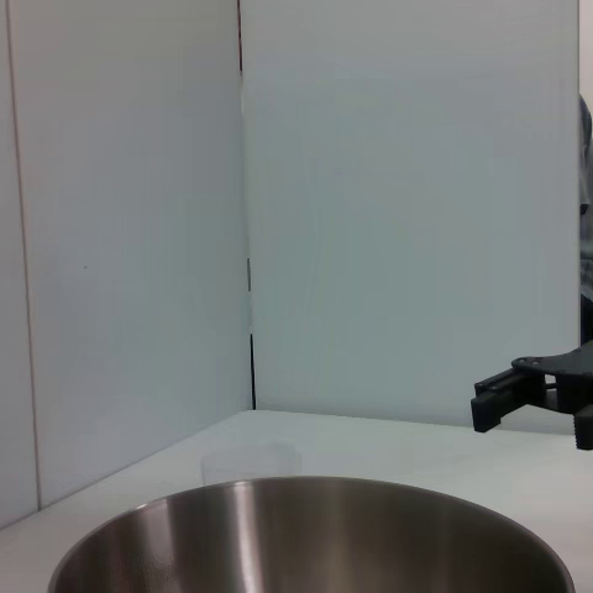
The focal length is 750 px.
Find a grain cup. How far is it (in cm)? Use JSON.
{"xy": [250, 467], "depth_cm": 75.0}
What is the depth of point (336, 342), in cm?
97.8
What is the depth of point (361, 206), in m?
0.95
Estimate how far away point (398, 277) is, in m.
0.93
